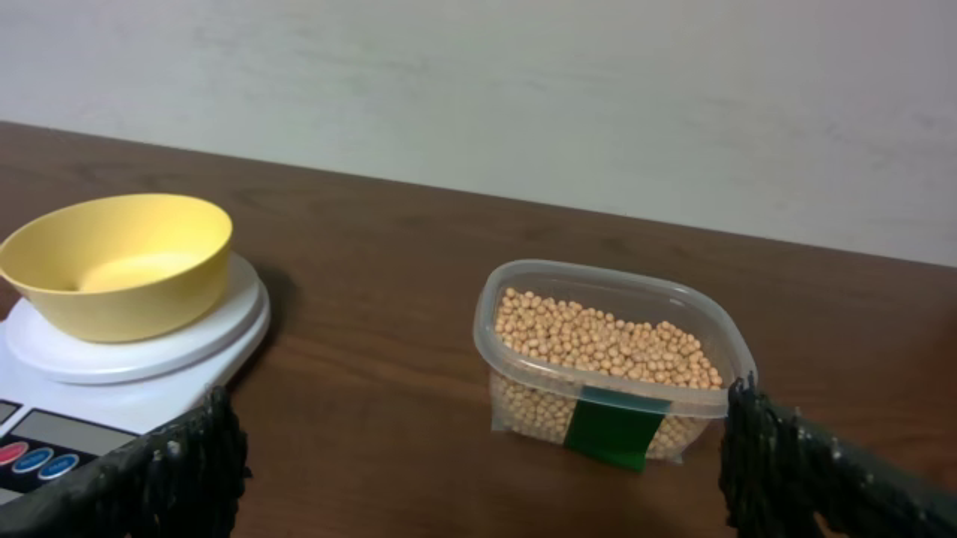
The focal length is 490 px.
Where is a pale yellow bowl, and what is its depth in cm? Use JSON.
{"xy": [114, 262], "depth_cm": 31.5}
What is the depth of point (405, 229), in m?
0.510
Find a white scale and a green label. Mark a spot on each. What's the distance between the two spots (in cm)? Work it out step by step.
White scale: at (91, 393), depth ≈ 25.9 cm
Green label: at (613, 431), depth ≈ 26.4 cm
Offset in the image plane ≈ 28.3 cm
Depth offset = 26.4 − 25.9 = 0.5 cm
Straight-line distance = √(offset in the image plane² + depth offset²) = √(28.3² + 0.5²) = 28.3 cm
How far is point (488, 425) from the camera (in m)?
0.302
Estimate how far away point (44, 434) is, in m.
0.246
